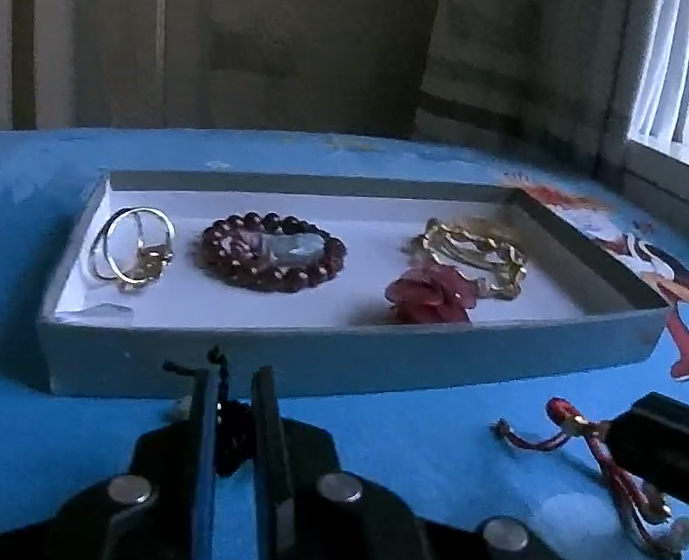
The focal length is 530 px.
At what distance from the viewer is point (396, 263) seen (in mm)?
312

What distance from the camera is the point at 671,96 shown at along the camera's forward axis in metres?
0.656

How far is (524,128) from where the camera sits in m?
0.800

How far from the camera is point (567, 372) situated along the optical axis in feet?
0.788

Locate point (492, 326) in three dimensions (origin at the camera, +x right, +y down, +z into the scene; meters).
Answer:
(0.060, 0.019, 0.209)

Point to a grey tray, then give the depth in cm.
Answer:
(324, 357), 19.3 cm

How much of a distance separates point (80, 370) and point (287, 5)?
943 mm

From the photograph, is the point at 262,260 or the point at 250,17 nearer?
the point at 262,260

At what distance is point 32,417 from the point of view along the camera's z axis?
6.38 inches

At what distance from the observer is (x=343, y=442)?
184mm

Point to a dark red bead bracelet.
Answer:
(272, 253)

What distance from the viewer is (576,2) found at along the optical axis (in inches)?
25.46

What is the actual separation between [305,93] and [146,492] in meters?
1.027

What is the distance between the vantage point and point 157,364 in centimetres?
17.7

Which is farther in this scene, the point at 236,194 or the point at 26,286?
the point at 236,194

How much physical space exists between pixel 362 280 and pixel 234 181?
4.22 inches

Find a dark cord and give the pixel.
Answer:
(233, 439)

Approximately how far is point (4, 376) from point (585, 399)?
24.9cm

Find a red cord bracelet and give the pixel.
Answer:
(614,475)

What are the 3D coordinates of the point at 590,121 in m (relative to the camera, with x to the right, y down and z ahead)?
(0.329, -0.197, 0.623)

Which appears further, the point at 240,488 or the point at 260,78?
the point at 260,78
